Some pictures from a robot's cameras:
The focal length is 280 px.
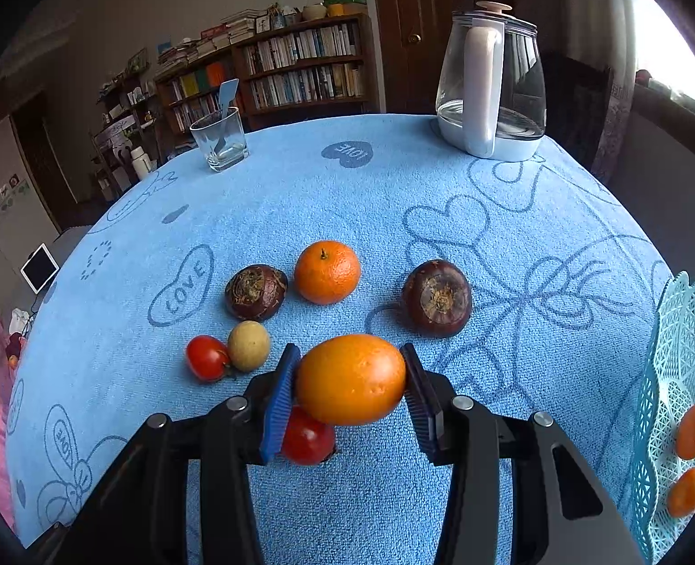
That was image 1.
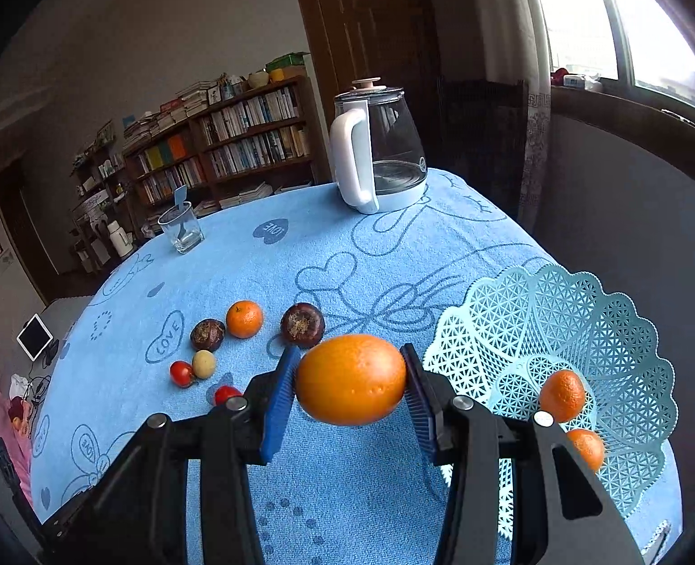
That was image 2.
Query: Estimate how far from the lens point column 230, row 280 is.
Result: 349 mm.
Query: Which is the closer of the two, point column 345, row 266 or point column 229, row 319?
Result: Point column 229, row 319.
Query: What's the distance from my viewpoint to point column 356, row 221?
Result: 407 mm.
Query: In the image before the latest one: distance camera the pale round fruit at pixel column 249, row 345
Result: 139 mm.
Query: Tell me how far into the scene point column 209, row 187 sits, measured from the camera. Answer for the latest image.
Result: 1806 mm.
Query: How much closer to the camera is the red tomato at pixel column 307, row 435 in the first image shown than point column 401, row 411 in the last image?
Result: 88 mm.
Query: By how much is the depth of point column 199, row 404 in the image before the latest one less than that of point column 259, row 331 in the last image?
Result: 143 mm.
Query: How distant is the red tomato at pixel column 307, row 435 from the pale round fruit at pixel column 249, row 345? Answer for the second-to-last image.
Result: 60 mm.
